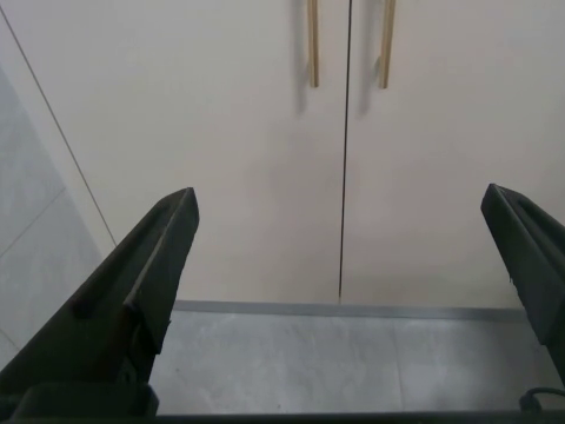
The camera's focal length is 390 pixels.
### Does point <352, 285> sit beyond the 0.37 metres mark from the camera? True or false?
true

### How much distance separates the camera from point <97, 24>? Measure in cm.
I'd say 46.5 centimetres.

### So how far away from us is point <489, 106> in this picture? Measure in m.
About 0.471 metres.

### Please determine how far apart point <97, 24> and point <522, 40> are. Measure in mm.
They're about 485 millimetres apart.

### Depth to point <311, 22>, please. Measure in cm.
Around 40.8 centimetres.

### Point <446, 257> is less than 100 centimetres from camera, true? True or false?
true

